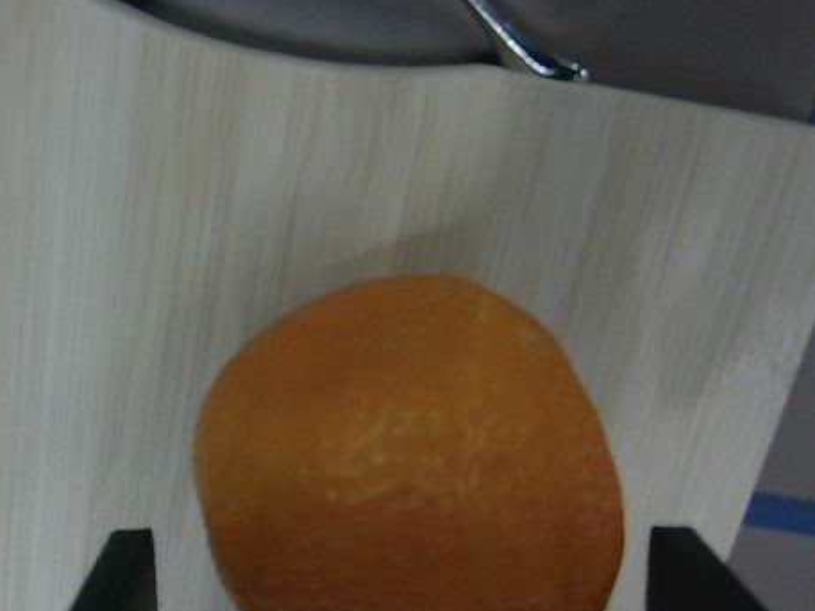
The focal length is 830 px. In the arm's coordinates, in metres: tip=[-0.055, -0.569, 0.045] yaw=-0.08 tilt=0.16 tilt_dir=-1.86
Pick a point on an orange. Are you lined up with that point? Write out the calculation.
Orange: at (411, 477)
Spot straight below the gripper: (389, 468)
Gap right in the picture ≈ 0.001 m
Gap up in the picture ≈ 0.037 m
Picture right, in the arm's axes = (cos(yaw), sin(yaw)) = (cos(-0.08), sin(-0.08)) = (0.997, -0.080)
Picture up, in the arm's axes = (-sin(yaw), cos(yaw)) = (0.080, 0.997)
Move = gap right × picture right + gap up × picture up = 0.001 × (0.997, -0.080) + 0.037 × (0.080, 0.997) = (0.004, 0.037) m
New position = tip + move = (-0.055, -0.569) + (0.004, 0.037) = (-0.051, -0.532) m
Length of the move = √(0.004² + 0.037²) = 0.037 m
Lined up (within 0.02 m)? 0.037 ≥ 0.02, so no
